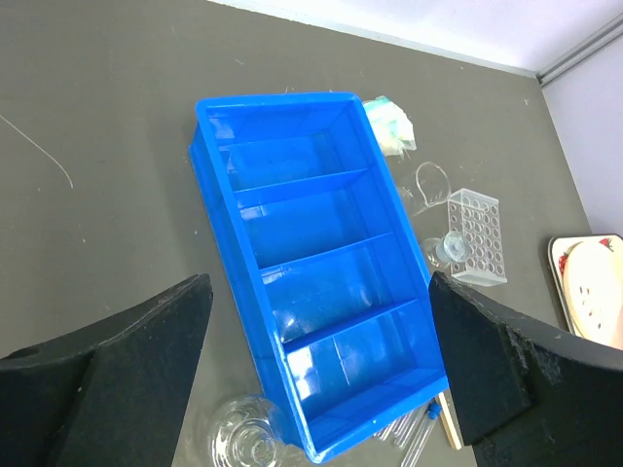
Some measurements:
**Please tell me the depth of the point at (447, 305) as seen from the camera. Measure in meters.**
Approx. 0.128 meters.

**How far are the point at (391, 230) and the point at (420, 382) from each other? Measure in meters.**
Approx. 0.171 meters.

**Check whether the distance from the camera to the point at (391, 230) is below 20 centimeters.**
No.

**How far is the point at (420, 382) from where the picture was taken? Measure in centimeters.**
Approx. 40.6 centimeters.

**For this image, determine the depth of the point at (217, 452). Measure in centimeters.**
Approx. 32.1 centimeters.

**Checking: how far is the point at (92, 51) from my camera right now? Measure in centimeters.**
Approx. 42.2 centimeters.

